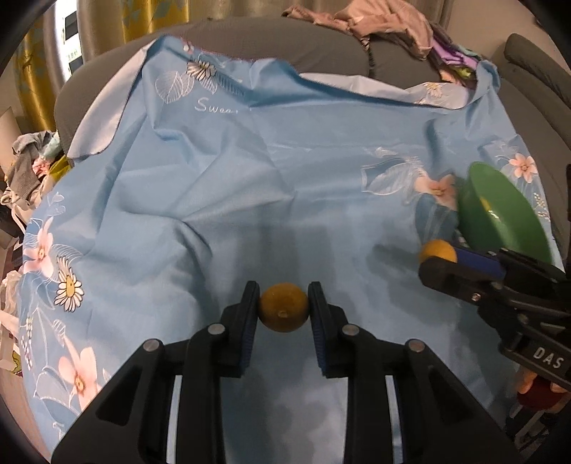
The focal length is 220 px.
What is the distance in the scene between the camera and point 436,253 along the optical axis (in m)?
0.106

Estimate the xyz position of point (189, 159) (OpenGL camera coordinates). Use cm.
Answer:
(-13.0, 10.0, -26.2)

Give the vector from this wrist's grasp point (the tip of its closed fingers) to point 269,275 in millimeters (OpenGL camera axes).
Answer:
(-15, -3, -62)

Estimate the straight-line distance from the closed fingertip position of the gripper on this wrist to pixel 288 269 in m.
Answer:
0.067

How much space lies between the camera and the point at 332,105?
40.5 centimetres

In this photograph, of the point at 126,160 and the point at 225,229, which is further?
the point at 126,160

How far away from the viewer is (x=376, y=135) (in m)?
0.335

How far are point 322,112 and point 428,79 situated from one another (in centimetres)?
39.5

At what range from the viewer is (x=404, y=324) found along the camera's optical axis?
6.64 inches

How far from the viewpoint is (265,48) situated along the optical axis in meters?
0.314

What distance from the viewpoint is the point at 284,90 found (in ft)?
1.192

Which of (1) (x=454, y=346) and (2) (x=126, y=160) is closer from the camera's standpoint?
(1) (x=454, y=346)

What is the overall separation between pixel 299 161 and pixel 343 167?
2.21 inches

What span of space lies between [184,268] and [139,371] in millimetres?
112

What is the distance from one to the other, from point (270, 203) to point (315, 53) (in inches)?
15.51

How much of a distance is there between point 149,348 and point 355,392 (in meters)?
0.071

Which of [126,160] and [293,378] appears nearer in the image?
[293,378]

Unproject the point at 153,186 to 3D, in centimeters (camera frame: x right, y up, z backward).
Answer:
(-16.7, 5.8, -23.5)

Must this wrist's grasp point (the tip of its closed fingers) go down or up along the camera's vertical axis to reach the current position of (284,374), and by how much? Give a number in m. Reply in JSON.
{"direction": "down", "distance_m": 0.075}

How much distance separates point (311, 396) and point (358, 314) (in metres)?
0.081

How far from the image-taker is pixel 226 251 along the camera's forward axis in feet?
0.654

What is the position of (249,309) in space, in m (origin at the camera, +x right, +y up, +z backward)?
(-0.017, -0.035, -0.094)

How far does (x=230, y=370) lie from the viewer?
64mm

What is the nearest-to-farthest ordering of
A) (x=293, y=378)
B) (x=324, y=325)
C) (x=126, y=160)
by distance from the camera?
(x=324, y=325) → (x=293, y=378) → (x=126, y=160)

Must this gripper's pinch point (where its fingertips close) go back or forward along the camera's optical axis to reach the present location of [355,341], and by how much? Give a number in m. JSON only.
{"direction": "back", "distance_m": 0.061}

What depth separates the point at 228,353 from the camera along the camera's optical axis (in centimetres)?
6.8

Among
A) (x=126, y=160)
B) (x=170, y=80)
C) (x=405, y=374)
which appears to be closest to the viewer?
(x=405, y=374)
